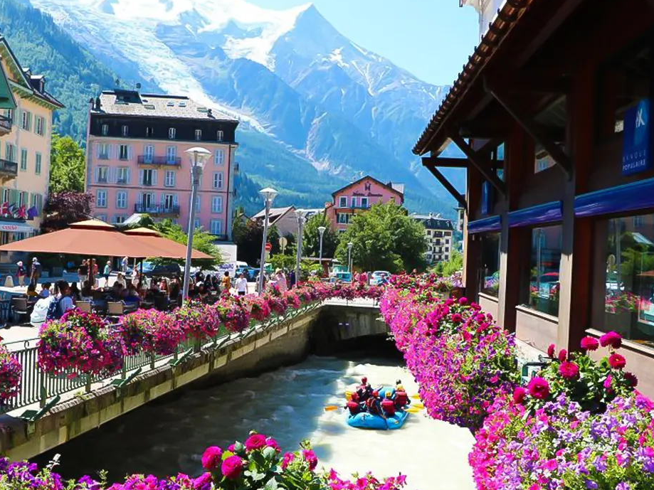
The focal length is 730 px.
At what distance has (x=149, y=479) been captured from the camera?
4.82 meters

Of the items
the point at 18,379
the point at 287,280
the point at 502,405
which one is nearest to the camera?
the point at 502,405

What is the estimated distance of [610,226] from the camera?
11.4 m

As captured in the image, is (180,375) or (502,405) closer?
(502,405)

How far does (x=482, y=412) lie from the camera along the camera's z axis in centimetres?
922

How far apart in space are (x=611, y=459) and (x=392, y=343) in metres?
31.9

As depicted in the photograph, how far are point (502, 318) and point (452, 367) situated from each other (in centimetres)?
873

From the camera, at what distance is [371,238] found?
6471 cm

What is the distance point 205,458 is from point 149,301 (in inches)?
700

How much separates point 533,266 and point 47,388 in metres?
10.5

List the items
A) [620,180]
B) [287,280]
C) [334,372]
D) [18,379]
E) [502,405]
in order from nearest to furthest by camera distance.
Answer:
[502,405] → [18,379] → [620,180] → [334,372] → [287,280]

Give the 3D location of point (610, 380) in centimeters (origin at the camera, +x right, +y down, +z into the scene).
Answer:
(245, 117, 644)

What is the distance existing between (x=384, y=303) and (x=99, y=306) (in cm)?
1076

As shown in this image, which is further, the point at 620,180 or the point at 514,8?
the point at 620,180

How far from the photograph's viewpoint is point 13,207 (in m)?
47.6

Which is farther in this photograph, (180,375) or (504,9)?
(180,375)

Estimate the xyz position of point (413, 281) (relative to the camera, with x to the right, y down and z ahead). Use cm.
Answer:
(329, 141, 2794)

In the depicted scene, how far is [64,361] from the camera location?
10456 millimetres

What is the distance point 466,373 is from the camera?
30.4 feet

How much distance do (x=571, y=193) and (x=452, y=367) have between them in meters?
4.33

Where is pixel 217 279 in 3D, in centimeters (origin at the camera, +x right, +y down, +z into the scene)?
(-548, 174, 3630)

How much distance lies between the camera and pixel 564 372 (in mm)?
6433

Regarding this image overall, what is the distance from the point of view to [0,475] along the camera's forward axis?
16.6 feet
